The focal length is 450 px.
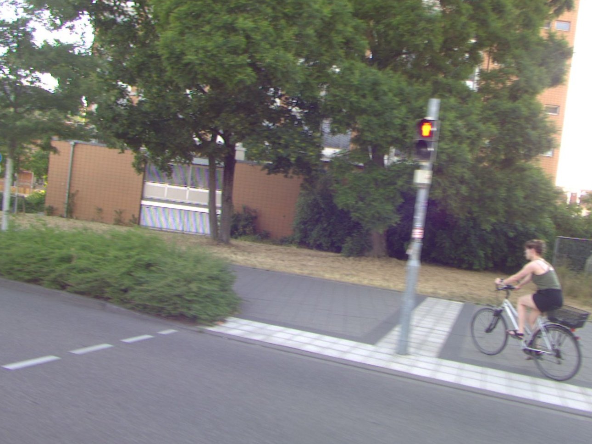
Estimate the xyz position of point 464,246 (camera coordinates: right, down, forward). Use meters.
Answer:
(7.64, 1.04, 19.81)

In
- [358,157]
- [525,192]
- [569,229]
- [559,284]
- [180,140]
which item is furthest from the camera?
[569,229]

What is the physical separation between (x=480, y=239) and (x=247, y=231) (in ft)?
43.5

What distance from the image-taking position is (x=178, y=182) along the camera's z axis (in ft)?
98.5

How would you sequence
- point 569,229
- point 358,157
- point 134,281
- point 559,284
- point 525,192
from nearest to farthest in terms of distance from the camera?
1. point 559,284
2. point 134,281
3. point 358,157
4. point 525,192
5. point 569,229

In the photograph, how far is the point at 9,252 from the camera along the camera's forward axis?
27.8ft

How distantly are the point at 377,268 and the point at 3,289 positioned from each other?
1148 cm

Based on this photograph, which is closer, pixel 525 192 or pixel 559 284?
pixel 559 284

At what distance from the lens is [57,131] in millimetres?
9517

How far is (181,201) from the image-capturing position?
29985 mm

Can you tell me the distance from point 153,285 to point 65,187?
89.1 ft

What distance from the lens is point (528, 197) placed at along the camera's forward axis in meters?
14.4

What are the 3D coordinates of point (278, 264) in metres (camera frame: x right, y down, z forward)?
(-0.54, 1.34, 14.85)

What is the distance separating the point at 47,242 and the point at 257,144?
5.76 metres

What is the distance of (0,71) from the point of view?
8950 mm

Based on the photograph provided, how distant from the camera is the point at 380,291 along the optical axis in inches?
465

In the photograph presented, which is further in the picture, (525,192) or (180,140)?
(180,140)

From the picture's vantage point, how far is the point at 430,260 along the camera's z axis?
902 inches

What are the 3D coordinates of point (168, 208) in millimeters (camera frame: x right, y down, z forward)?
(-8079, -765, 30070)

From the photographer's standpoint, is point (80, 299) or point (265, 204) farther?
point (265, 204)

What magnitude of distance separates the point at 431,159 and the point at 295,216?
69.2ft

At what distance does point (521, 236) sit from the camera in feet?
65.9

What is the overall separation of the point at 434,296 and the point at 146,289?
7.53 meters
